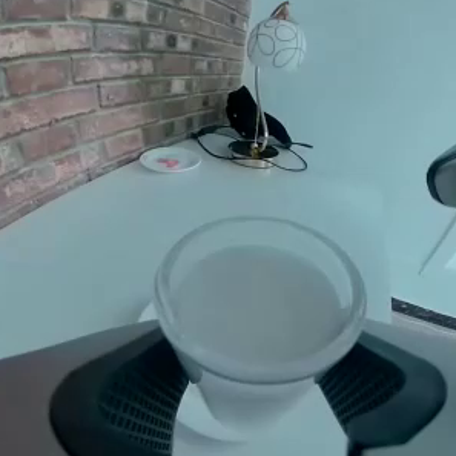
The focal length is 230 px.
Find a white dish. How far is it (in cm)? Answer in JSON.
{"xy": [161, 160], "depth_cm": 54.3}
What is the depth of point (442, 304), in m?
0.976
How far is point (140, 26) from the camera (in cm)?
39.5
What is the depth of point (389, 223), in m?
0.910
